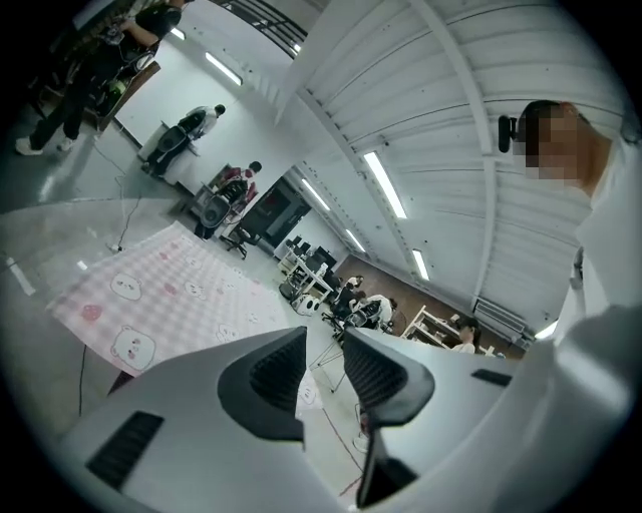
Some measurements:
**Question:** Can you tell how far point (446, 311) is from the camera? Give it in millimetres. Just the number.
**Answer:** 3269

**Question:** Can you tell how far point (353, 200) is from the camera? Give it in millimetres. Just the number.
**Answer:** 3377

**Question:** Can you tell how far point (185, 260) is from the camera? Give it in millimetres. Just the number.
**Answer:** 476

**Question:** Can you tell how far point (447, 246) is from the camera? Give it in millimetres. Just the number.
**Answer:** 2319

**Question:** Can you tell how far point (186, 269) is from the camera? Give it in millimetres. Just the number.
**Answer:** 450

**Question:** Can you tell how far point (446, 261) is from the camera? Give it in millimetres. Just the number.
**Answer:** 2607

